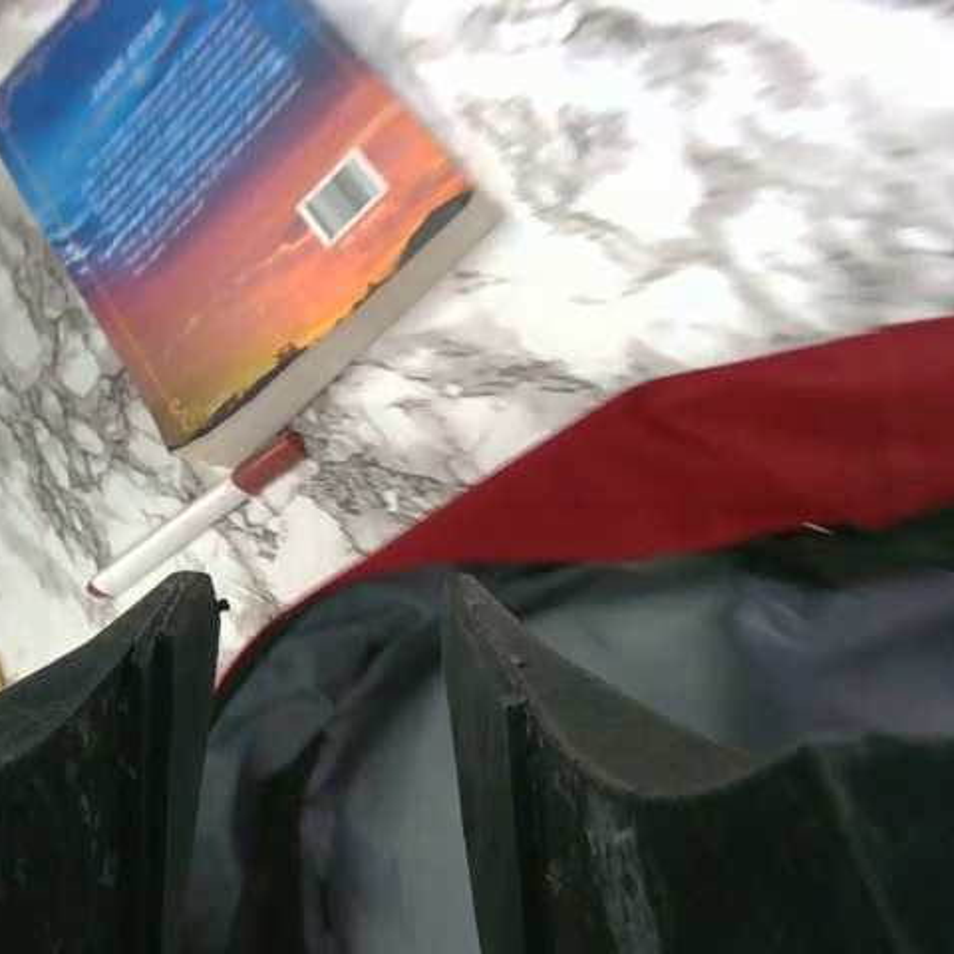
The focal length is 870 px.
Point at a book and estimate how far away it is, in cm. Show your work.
Pixel: (255, 203)
Opposite edges: (86, 300), (353, 52)
Span in pixels = sqrt((353 - 86)^2 + (300 - 52)^2) = 364 px
Physical span: about 14.5 cm
Depth = focal length * physical span / span in pixels = 870 * 14.5 / 364 = 34.7 cm
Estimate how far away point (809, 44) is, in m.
0.269
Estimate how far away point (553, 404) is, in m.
0.302
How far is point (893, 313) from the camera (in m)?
0.255
